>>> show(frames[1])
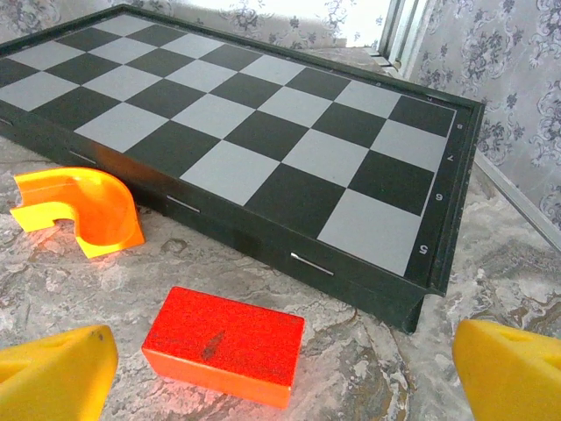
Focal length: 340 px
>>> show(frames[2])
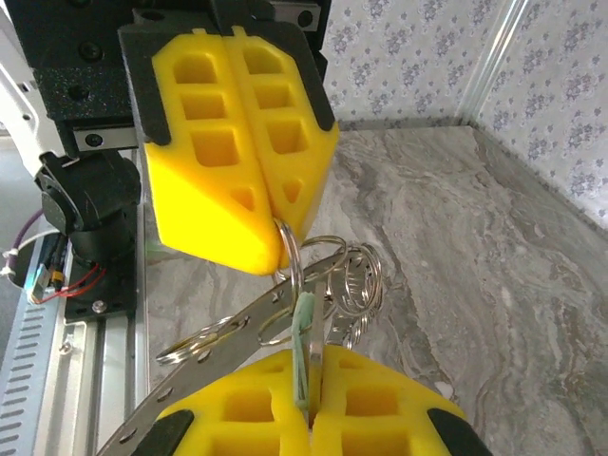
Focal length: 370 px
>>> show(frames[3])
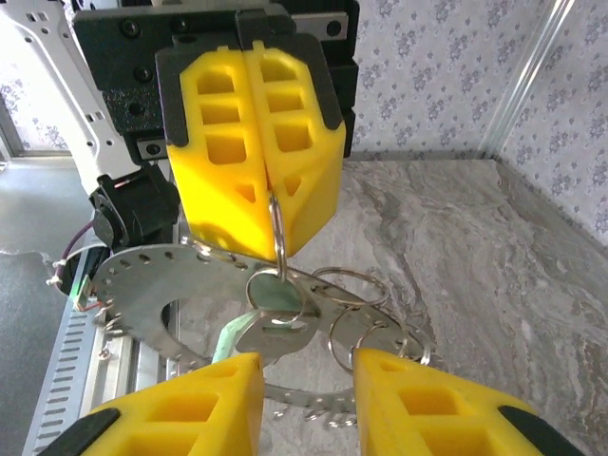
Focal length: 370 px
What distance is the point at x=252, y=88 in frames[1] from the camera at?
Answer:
Close to 9.8 in.
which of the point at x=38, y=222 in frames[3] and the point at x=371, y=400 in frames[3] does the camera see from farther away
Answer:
I think the point at x=38, y=222 in frames[3].
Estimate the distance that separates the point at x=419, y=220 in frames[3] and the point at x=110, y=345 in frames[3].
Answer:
approx 19.9 in
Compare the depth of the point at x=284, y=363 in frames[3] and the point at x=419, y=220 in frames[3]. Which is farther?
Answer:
My answer is the point at x=419, y=220 in frames[3].
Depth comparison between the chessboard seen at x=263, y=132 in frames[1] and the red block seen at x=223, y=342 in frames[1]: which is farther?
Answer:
I think the chessboard.
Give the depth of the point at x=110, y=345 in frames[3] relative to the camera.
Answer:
Somewhere near 15.9 in.
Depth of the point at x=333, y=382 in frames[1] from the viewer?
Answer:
Roughly 6.1 in from the viewpoint.
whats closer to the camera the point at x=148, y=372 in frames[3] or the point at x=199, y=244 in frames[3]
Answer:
The point at x=199, y=244 in frames[3] is closer.
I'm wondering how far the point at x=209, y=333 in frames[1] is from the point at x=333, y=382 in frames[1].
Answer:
Looks like 2.5 in.
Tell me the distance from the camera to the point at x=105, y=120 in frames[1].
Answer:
About 8.3 in from the camera.
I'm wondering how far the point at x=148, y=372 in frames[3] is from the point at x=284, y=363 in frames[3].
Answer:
I'd say 5.8 in.
